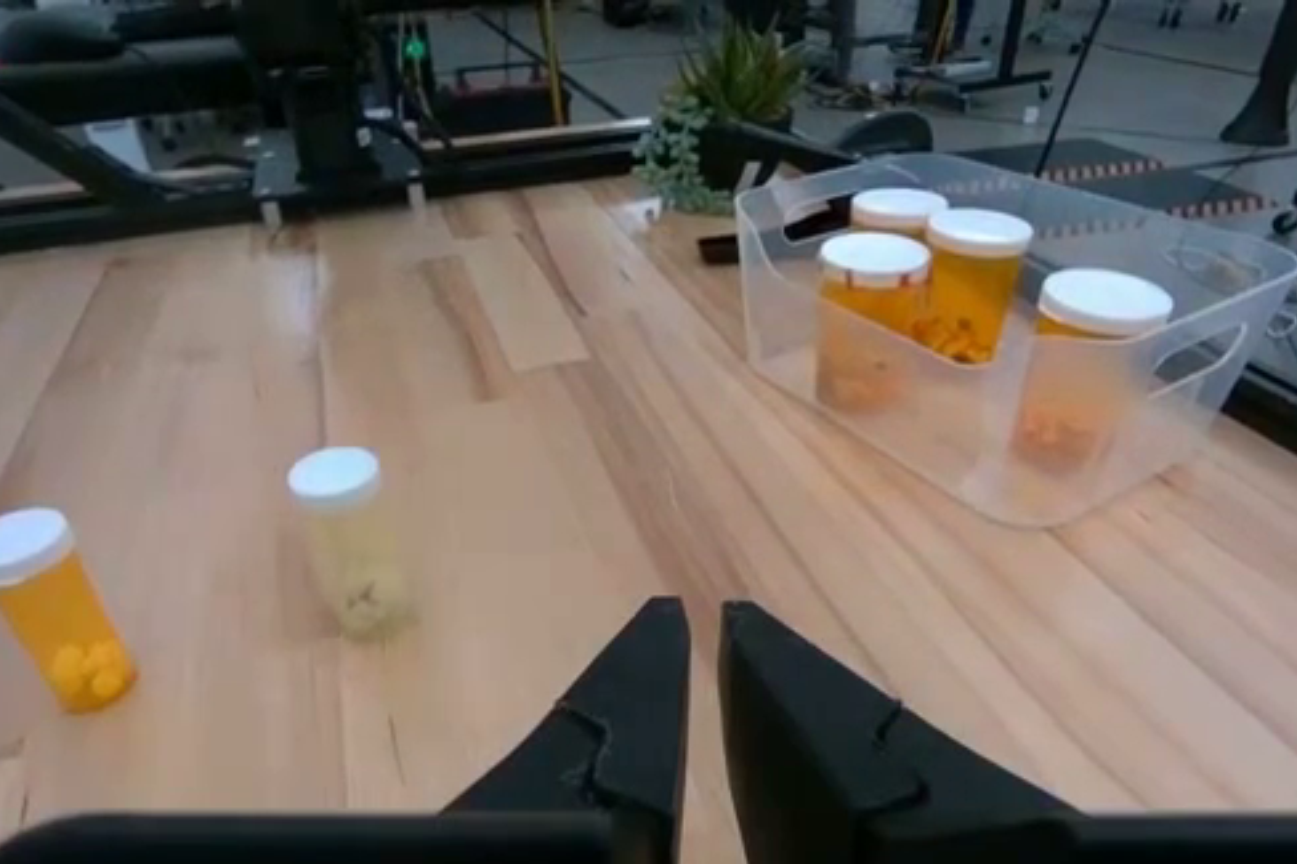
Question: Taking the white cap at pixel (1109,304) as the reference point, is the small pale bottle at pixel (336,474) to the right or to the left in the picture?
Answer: left

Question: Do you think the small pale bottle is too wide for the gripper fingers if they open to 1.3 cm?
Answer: yes

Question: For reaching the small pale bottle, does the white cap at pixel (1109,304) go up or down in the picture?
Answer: down

